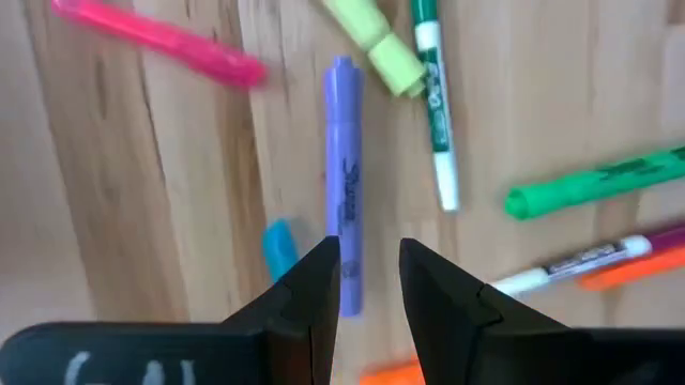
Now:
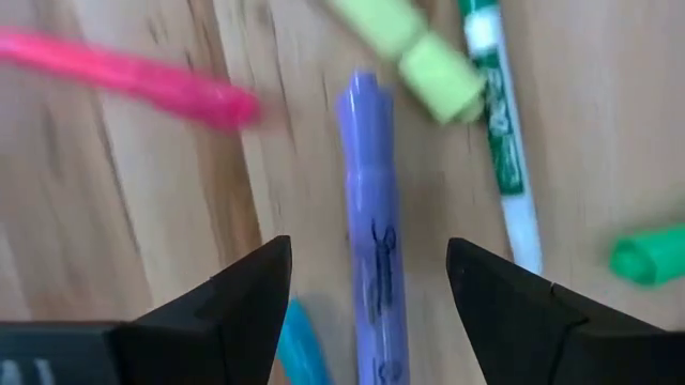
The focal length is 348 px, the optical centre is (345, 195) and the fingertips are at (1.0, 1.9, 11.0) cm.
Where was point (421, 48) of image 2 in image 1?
[384, 44]
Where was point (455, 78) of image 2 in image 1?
[406, 67]
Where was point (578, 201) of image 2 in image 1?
[486, 161]
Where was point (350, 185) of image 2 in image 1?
[329, 135]
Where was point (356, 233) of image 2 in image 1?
[331, 168]
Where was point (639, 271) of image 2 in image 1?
[519, 211]
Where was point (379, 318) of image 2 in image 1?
[345, 229]
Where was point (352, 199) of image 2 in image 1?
[330, 145]
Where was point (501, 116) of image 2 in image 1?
[436, 96]
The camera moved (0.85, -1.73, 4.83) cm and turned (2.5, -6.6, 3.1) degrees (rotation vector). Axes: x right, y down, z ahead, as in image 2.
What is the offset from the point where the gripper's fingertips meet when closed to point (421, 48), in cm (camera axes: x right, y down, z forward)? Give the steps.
Same point in image 1: (384, 44)
Lens distortion: small
Without the rotation = (384, 44) rotated by (-2.5, 6.6, -3.1) degrees = (416, 56)
Parallax in y = 56 - 48 = 8 px, too small to triangulate
Depth by eye ≈ 10.4 cm
Right of the camera = (x - centre x) × depth / focal length = (421 - 345) × 10.4 / 348 = 2.3 cm
Down from the camera = (y - centre y) × depth / focal length = (48 - 195) × 10.4 / 348 = -4.4 cm
Offset = (right, down, depth) - fingertips = (2.3, -4.4, 10.4) - (1.0, 1.9, 11.0) = (1.3, -6.3, -0.6) cm
Would the fingertips close on that exact spot? no
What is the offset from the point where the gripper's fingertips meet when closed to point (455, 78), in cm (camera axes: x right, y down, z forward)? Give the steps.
Same point in image 1: (406, 67)
Lens distortion: small
Without the rotation = (406, 67) rotated by (-2.5, 6.6, -3.1) degrees = (440, 77)
Parallax in x = 440 - 455 = -15 px
Pixels from centre = 440 - 345 = 95 px
Depth = (focal length × move right - pixels from centre × move ahead) / parallax = (348 × 0.85 - 95 × 4.83) / (-15) = (295.8 - 458.85) / (-15) = -163.05 / (-15) = 10.9 cm
Right of the camera = (x - centre x) × depth / focal length = (455 - 345) × 10.9 / 348 = 3.4 cm
Down from the camera = (y - centre y) × depth / focal length = (78 - 195) × 10.9 / 348 = -3.7 cm
Offset = (right, down, depth) - fingertips = (3.4, -3.7, 10.9) - (1.0, 1.9, 11.0) = (2.4, -5.6, -0.1) cm
Would the fingertips close on that exact spot? no
